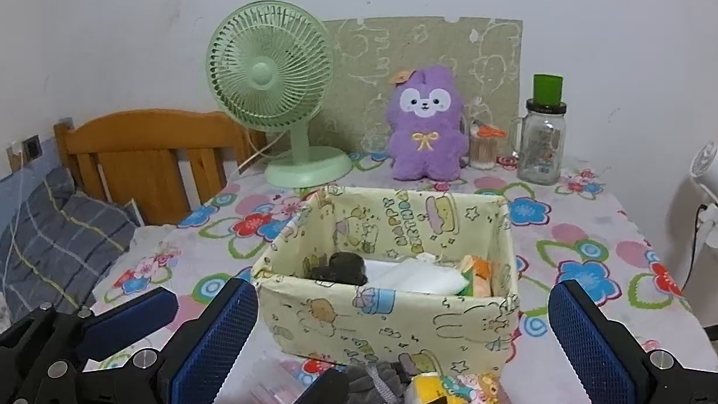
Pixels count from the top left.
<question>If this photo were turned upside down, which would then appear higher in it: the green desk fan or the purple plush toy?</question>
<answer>The purple plush toy</answer>
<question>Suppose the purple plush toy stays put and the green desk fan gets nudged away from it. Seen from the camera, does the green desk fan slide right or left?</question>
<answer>Left</answer>
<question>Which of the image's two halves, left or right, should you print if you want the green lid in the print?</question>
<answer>Right</answer>
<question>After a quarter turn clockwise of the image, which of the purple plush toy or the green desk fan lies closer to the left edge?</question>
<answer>The purple plush toy</answer>
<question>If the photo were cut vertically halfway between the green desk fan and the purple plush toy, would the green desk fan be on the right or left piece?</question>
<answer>Left</answer>
